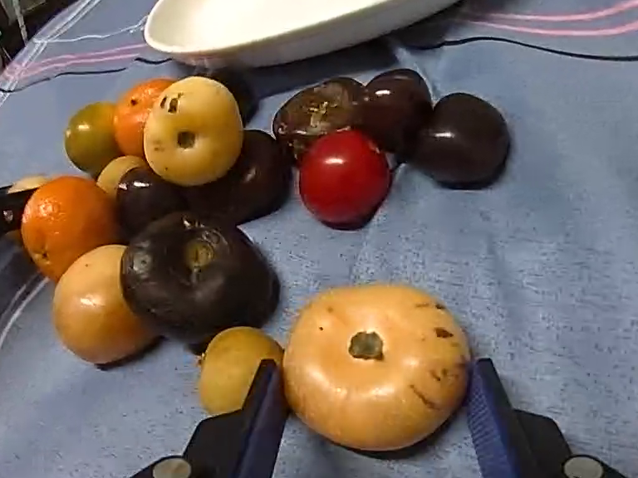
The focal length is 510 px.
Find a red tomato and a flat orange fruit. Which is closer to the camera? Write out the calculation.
Red tomato: pixel (344, 178), depth: about 16.0 cm
Flat orange fruit: pixel (375, 358), depth: about 11.0 cm
Comparison: 11.0 < 16.0
Answer: flat orange fruit
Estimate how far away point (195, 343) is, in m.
0.151
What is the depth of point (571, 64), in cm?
18.6
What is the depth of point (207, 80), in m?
0.162
